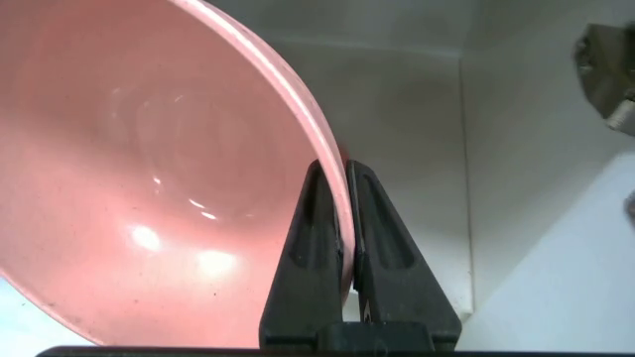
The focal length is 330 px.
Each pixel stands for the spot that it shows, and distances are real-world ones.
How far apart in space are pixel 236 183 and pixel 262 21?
0.56 m

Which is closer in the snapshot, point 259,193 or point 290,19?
point 259,193

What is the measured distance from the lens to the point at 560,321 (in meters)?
0.17

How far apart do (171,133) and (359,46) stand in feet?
1.80

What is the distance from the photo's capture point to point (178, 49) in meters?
0.12

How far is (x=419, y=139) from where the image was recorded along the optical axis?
1.626 ft

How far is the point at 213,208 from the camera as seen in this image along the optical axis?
0.16 meters

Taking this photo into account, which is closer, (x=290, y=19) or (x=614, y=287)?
(x=614, y=287)

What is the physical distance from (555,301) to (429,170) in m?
0.28

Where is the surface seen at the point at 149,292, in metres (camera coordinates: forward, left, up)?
(0.156, 0.081, -0.054)

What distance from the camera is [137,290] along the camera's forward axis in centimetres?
15.6

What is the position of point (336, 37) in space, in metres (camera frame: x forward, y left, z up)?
(0.617, -0.037, 0.274)

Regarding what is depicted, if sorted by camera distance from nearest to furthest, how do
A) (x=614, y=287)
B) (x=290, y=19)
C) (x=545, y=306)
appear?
(x=614, y=287)
(x=545, y=306)
(x=290, y=19)

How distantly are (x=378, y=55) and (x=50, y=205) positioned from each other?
0.58 m

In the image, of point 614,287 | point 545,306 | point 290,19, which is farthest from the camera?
point 290,19

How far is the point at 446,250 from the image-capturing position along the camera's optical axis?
36.2 cm

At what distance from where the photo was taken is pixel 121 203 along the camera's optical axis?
0.16 metres

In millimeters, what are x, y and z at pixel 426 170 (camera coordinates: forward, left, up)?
(452, -151, 15)

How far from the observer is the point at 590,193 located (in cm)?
16.1

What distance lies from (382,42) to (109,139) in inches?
21.85

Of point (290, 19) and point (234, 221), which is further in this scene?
point (290, 19)

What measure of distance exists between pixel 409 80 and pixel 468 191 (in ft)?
0.85

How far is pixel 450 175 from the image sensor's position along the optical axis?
445 millimetres
